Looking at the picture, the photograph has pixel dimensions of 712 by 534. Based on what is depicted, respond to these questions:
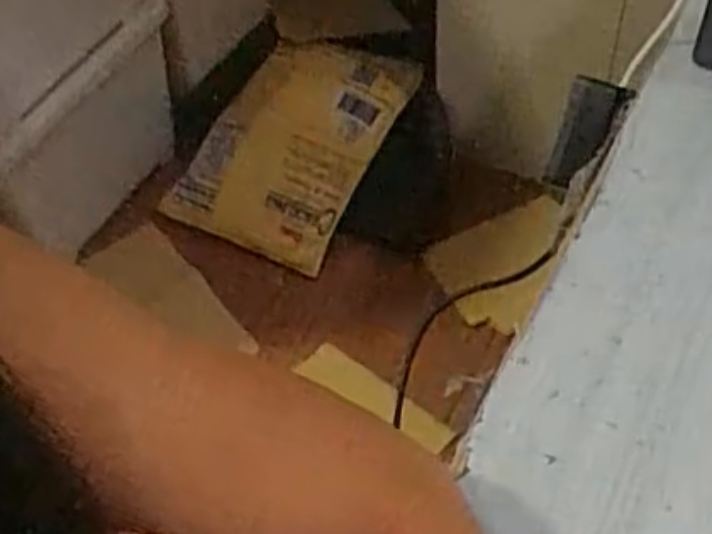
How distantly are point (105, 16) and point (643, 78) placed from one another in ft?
3.420

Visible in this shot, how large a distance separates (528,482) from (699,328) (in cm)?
12.7

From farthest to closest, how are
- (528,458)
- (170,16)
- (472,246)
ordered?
1. (170,16)
2. (472,246)
3. (528,458)

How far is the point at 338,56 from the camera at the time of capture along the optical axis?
1.595 metres

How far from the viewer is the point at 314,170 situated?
1511 mm

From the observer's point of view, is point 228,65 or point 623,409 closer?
point 623,409

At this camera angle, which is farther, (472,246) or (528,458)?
(472,246)

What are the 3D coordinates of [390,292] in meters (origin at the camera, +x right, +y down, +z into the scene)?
(0.054, 0.039, 1.472)

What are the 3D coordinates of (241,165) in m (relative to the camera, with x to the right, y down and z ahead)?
(-0.184, -0.163, 1.532)

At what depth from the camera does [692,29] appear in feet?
1.977

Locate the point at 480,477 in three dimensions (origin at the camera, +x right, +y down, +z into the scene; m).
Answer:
(0.058, 0.098, 0.446)

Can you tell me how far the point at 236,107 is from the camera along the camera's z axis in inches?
61.15

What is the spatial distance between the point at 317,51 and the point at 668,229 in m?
1.156

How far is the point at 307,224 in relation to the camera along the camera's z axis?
56.84 inches

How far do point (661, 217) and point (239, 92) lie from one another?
1.156 metres

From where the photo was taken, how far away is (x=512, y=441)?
45.8 cm

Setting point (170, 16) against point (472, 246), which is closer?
point (472, 246)

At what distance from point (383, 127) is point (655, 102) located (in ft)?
3.168

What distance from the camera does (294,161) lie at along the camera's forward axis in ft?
5.005

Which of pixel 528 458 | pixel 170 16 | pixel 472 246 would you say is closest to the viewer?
pixel 528 458

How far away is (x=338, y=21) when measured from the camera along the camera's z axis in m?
1.623

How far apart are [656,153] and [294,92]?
3.487 feet

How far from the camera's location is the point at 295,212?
1.456 metres
